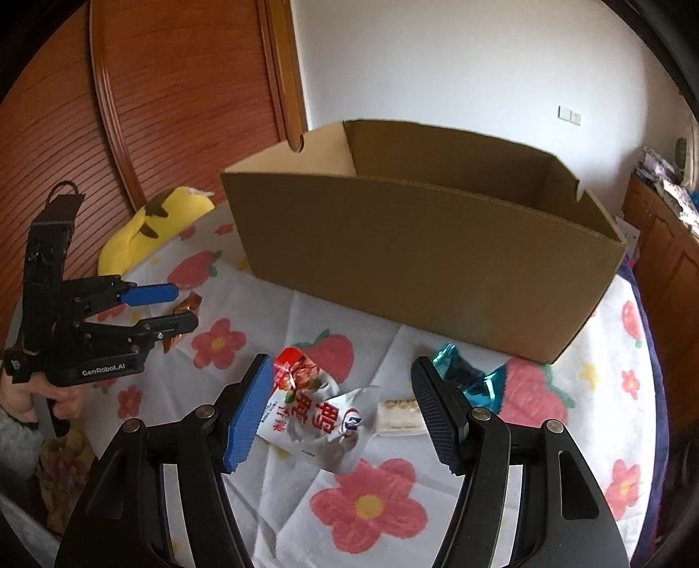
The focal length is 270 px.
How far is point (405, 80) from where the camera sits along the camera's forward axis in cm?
137.4

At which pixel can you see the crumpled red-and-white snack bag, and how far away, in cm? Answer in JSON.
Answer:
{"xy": [317, 415], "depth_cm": 15.5}

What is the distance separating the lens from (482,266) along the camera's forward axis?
0.483 ft

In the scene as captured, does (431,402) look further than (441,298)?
No

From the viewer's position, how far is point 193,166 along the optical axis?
2.338ft

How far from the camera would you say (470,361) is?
18.7 centimetres

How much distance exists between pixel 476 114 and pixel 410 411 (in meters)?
1.887

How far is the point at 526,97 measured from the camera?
1.058 metres

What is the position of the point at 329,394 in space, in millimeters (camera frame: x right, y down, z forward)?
(-9, 69, 170)

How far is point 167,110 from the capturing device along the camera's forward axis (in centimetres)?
54.1

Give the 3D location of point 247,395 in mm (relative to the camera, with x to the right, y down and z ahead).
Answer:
(-33, 37, 86)

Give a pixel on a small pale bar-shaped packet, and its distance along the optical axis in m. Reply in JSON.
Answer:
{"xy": [400, 415], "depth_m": 0.152}

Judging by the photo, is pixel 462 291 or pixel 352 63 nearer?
pixel 462 291

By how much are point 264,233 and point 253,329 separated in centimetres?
8.6

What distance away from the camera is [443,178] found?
33.1 centimetres

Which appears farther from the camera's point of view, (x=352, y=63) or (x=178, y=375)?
(x=352, y=63)

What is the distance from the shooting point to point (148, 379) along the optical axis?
0.628 feet

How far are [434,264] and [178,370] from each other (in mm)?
224
